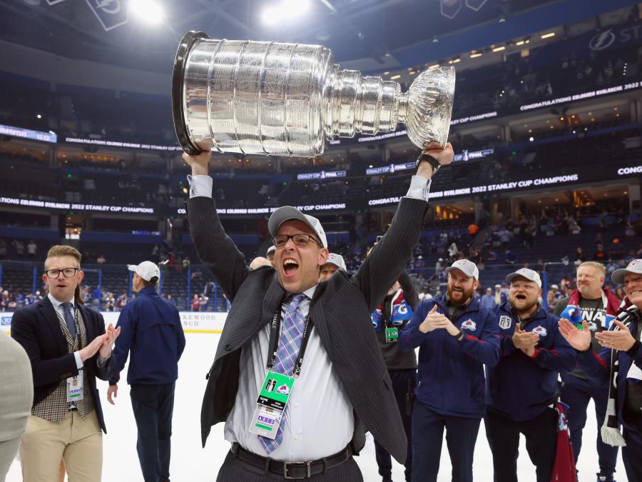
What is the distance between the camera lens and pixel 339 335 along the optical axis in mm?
1676

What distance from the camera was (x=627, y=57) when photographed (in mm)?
23753

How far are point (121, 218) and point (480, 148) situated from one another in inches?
881

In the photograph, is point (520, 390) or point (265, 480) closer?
point (265, 480)

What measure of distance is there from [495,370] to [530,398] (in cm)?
29

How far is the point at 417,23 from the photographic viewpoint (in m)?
25.8

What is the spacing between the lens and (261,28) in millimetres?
24336

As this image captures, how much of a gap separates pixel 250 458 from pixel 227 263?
2.28ft

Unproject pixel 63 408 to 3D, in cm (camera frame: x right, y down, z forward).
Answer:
(-141, 91, 275)

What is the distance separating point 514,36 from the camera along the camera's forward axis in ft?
85.9

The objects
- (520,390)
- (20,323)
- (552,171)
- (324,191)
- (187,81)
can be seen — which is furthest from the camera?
(324,191)

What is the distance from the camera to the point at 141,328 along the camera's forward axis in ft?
12.7

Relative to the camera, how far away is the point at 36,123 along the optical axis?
97.7ft

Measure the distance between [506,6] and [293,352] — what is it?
81.9ft

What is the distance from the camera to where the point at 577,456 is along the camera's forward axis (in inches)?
169

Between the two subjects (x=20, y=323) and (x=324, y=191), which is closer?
(x=20, y=323)

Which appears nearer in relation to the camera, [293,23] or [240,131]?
[240,131]

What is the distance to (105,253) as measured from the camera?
29541 mm

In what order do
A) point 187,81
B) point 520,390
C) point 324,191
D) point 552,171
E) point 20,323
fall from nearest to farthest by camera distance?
point 187,81
point 20,323
point 520,390
point 552,171
point 324,191

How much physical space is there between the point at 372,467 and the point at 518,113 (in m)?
24.5

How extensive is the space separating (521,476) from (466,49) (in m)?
26.8

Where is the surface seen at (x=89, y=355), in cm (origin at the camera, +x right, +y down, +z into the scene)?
(-126, 62, 273)

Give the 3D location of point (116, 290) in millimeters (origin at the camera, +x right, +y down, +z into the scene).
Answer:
(-6761, 1628, 16608)
